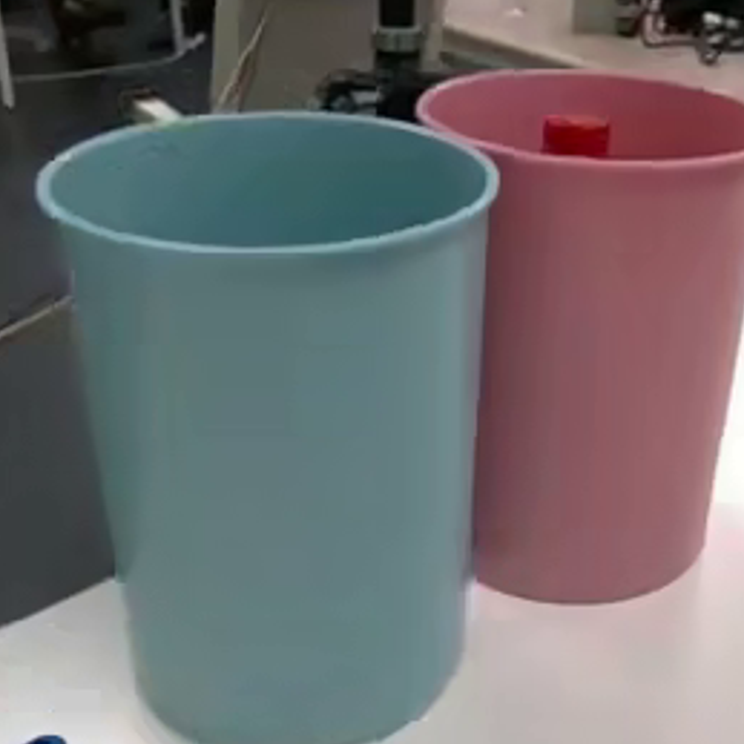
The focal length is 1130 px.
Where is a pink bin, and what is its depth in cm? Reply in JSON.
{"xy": [610, 340], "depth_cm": 48.1}
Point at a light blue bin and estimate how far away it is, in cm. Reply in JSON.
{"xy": [268, 423], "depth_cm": 37.7}
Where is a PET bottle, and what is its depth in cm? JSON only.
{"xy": [573, 130], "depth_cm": 51.8}
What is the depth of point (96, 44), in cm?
529.5
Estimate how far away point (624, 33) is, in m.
2.328
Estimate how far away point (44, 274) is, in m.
3.282
